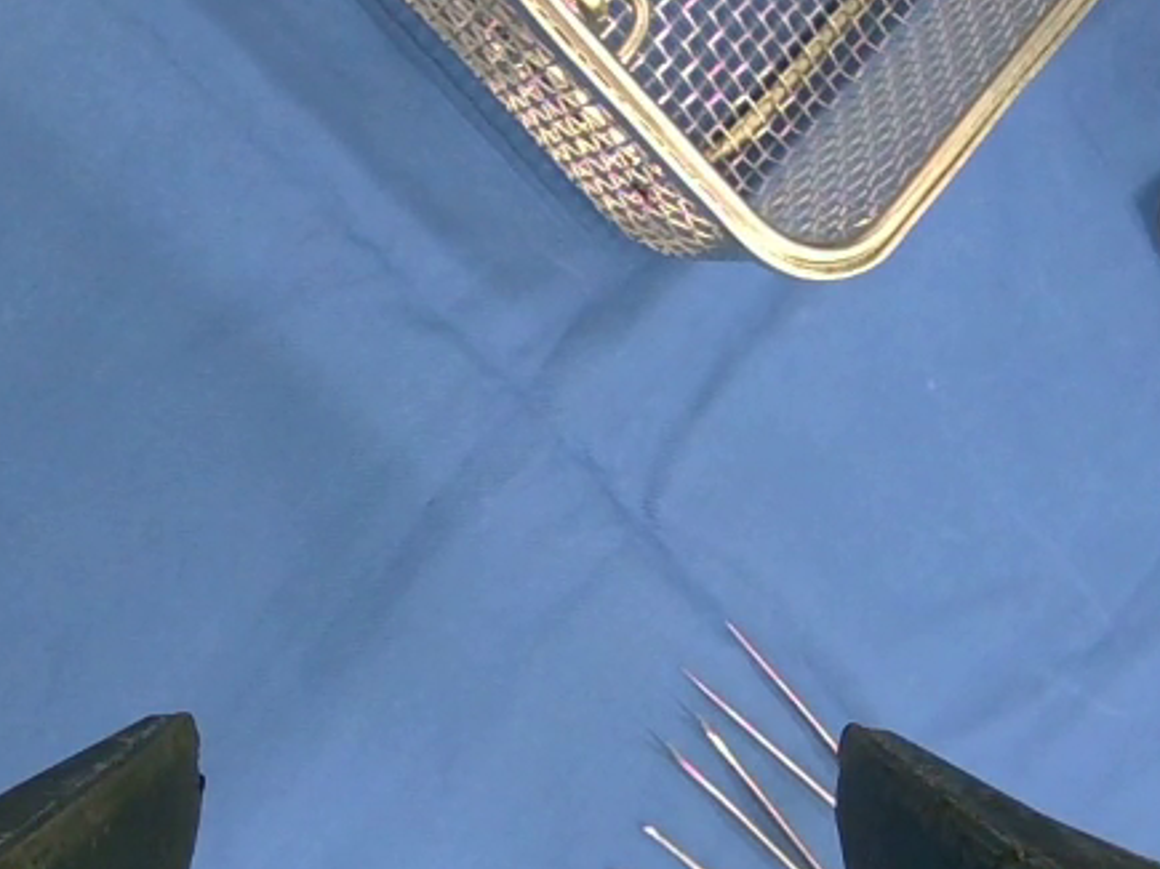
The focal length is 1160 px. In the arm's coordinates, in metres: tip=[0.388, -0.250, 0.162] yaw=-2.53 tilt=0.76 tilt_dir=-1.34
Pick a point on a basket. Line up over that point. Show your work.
Basket: at (756, 94)
Going straight down, the gripper lands at: (333, 582)
Error right in the image ≈ 0.108 m
Error up in the image ≈ 0.118 m
Image right, in the arm's axes = (cos(yaw), sin(yaw)) = (cos(-2.53), sin(-2.53)) = (-0.819, -0.574)
Image up, in the arm's axes = (-sin(yaw), cos(yaw)) = (0.574, -0.819)
Move = error right * image right + error up * image up = 0.108 * (-0.819, -0.574) + 0.118 * (0.574, -0.819) = (-0.021, -0.159) m
Goal = tip + move = (0.388, -0.250) + (-0.021, -0.159) = (0.367, -0.409) m
Length of the move = sqrt((-0.021)^2 + (-0.159)^2) = 0.160 m
Lined up to begin with (within 0.02 m)? 0.160 >= 0.02, so no
